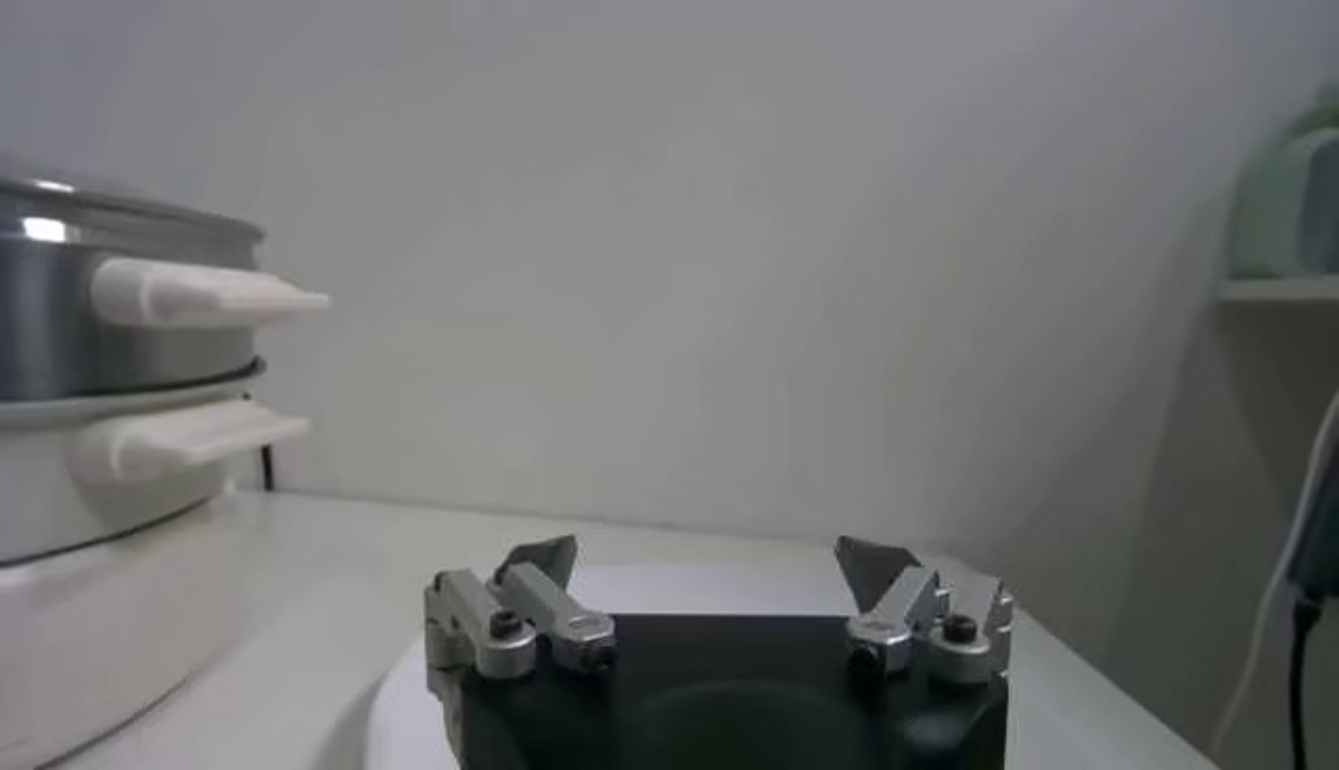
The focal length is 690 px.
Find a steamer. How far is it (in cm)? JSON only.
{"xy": [105, 316], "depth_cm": 25.0}
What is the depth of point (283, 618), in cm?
40.0
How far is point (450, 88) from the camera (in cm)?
58.6
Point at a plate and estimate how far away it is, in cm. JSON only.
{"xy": [691, 586], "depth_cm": 46.4}
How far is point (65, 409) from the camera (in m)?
0.242
